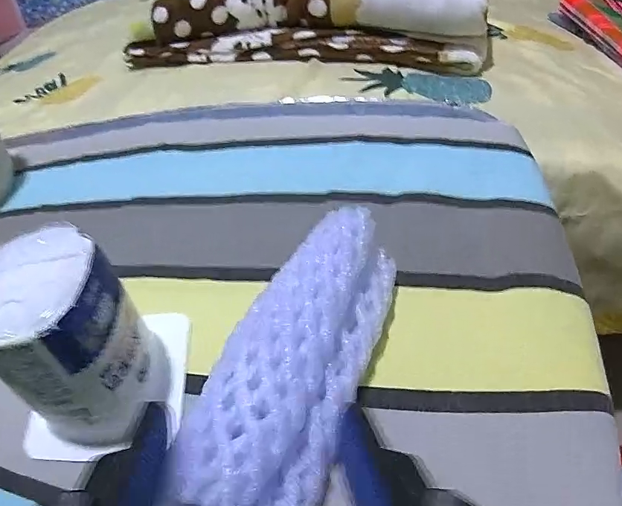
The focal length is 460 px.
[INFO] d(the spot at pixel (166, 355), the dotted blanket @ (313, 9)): 0.51 meters
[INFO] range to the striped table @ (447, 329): 0.16 meters
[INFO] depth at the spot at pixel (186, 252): 0.20 meters
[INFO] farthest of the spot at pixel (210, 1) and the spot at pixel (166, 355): the spot at pixel (210, 1)
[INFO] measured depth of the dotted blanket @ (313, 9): 0.53 meters
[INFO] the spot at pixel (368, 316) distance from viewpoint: 0.14 meters
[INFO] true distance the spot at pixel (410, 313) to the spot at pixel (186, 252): 0.10 meters
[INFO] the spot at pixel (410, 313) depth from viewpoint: 0.16 meters
